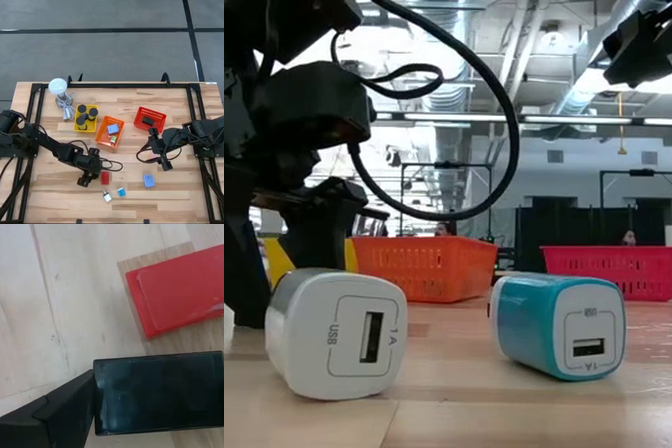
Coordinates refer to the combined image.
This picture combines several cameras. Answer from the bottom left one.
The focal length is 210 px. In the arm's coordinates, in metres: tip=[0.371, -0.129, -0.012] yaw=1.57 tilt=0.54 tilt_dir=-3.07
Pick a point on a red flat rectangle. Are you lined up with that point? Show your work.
Red flat rectangle: pixel (195, 287)
Going straight down, the gripper lands at: (161, 378)
Offset right in the picture ≈ 0.016 m
Offset up in the picture ≈ 0.043 m
Picture right, in the arm's axes = (cos(yaw), sin(yaw)) = (cos(1.57), sin(1.57)) = (0.001, 1.000)
Picture up, in the arm's axes = (-sin(yaw), cos(yaw)) = (-1.000, 0.001)
Move = offset right * picture right + offset up * picture up = 0.016 * (0.001, 1.000) + 0.043 * (-1.000, 0.001) = (-0.043, 0.016) m
Goal = tip + move = (0.371, -0.129) + (-0.043, 0.016) = (0.328, -0.113) m
Distance to move = sqrt((-0.043)^2 + 0.016^2) = 0.046 m
Lined up (within 0.02 m)? 0.046 >= 0.02, so no
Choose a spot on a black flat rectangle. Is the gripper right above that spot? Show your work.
Black flat rectangle: pixel (157, 392)
Going straight down, the gripper lands at: (161, 378)
Offset right in the picture ≈ -0.003 m
Offset up in the picture ≈ -0.007 m
Picture right, in the arm's axes = (cos(yaw), sin(yaw)) = (cos(1.57), sin(1.57)) = (0.001, 1.000)
Picture up, in the arm's axes = (-sin(yaw), cos(yaw)) = (-1.000, 0.001)
Move = offset right * picture right + offset up * picture up = -0.003 * (0.001, 1.000) + (-0.007) * (-1.000, 0.001) = (0.007, -0.003) m
Goal = tip + move = (0.371, -0.129) + (0.007, -0.003) = (0.378, -0.132) m
Distance to move = sqrt(0.007^2 + (-0.003)^2) = 0.008 m
Lined up (within 0.02 m)? 0.008 < 0.02, so yes
